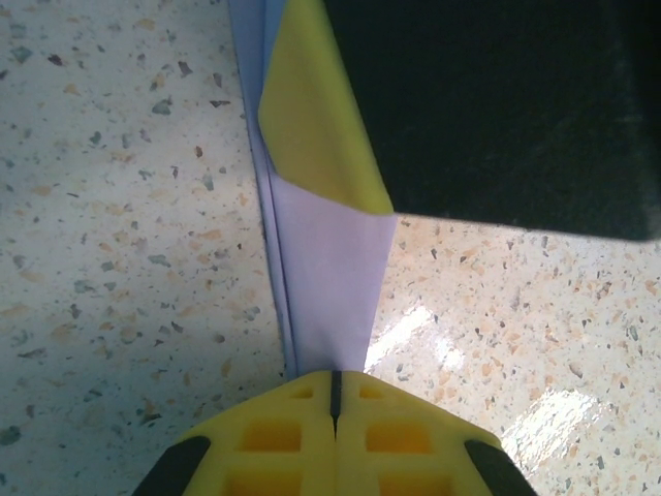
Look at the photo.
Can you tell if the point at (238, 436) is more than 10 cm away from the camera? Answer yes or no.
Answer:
No
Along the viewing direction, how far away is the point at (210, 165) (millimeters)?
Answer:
88 mm
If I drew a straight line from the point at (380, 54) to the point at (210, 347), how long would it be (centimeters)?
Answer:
6.8 cm
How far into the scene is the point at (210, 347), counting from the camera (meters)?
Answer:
0.087 m
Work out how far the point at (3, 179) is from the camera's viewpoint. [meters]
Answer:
0.076 m
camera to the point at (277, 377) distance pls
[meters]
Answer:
0.092 m
